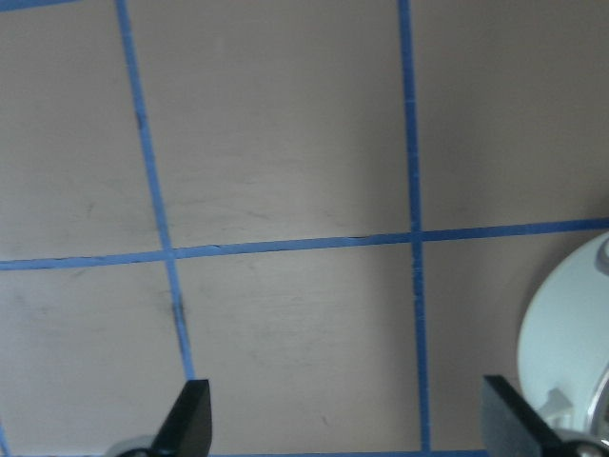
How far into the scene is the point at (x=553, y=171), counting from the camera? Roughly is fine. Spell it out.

Thirty-eight centimetres.

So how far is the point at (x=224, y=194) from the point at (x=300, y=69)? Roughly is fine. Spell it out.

Thirteen centimetres.

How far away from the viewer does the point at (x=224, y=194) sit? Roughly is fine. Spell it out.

Forty centimetres.

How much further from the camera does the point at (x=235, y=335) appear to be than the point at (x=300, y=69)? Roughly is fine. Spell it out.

Seven centimetres.

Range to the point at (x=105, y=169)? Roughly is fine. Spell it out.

Forty centimetres.

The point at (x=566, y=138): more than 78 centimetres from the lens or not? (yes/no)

No.

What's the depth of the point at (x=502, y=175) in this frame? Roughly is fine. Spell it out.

Thirty-eight centimetres.

